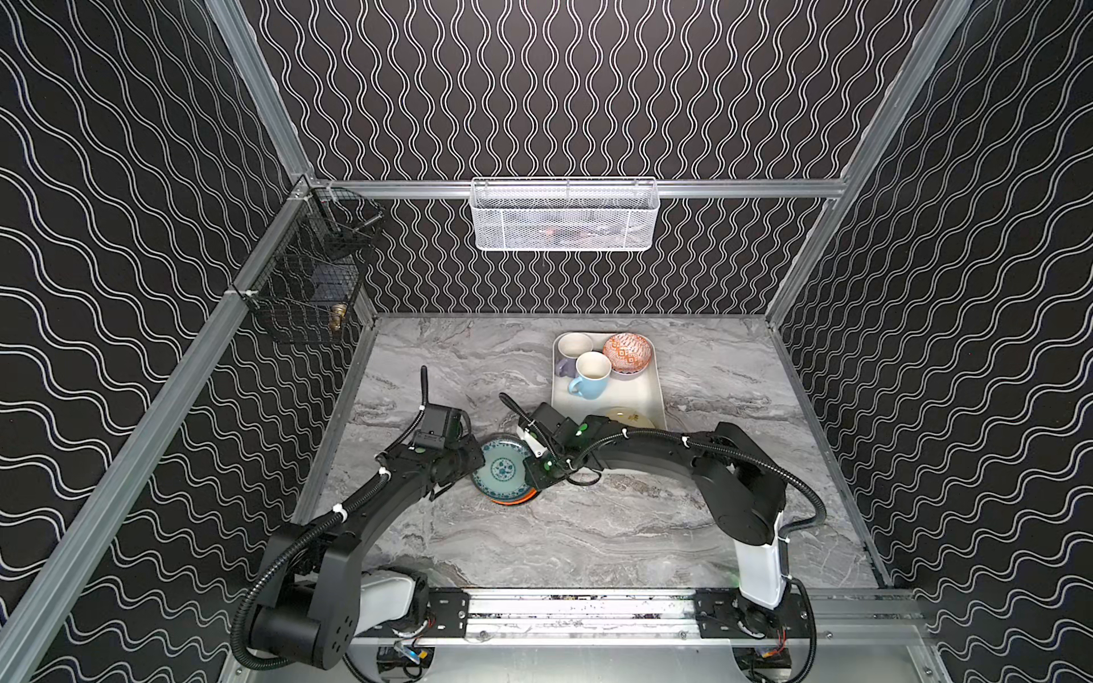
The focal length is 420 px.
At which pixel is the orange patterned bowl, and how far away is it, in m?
(627, 352), 1.086 m
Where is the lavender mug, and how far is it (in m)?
(566, 368), 1.057 m
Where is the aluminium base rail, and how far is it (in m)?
(528, 618), 0.765 m
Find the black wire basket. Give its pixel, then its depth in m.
(302, 288), 0.948 m
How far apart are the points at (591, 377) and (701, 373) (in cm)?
32.6
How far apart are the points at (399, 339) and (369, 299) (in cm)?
16.6
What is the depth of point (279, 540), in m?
0.43
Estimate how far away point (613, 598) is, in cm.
78.6
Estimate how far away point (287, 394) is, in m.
0.89
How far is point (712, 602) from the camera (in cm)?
77.6
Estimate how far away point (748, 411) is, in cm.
103.2
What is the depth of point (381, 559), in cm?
82.0
